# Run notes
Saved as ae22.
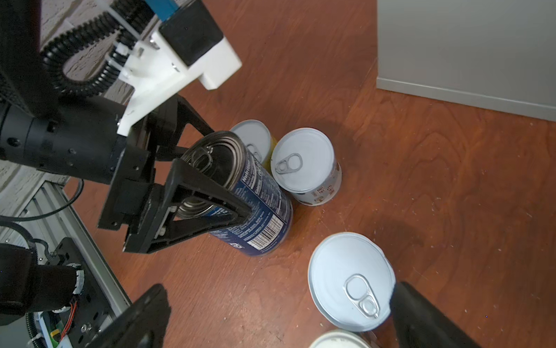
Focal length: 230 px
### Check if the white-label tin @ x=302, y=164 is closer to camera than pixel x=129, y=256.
Yes

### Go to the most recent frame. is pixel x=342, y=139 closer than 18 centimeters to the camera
No

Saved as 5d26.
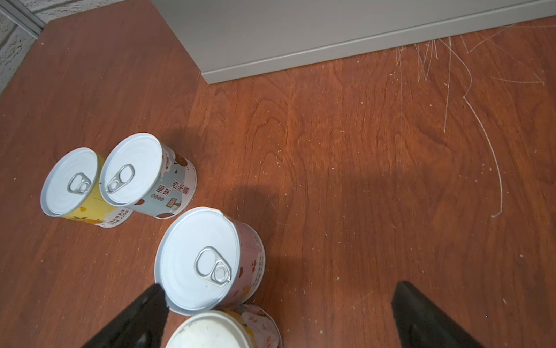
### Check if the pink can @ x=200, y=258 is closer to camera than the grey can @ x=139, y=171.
Yes

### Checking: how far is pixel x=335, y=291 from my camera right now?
20.8 centimeters.

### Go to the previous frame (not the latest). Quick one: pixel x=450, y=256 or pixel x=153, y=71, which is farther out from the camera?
Pixel x=450, y=256 is the farther one.

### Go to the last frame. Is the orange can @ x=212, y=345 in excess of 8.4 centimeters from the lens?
Yes

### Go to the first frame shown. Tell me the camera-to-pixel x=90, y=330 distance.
36.5 centimeters from the camera.

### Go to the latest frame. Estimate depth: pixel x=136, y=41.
Maybe 44.0 centimeters.

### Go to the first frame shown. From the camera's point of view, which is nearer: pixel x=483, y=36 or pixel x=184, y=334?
Pixel x=483, y=36, it seems.

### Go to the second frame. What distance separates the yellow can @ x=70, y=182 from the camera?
Somewhere near 25.8 centimeters.

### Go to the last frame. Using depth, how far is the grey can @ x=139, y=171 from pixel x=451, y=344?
Around 25.6 centimeters, point to point.

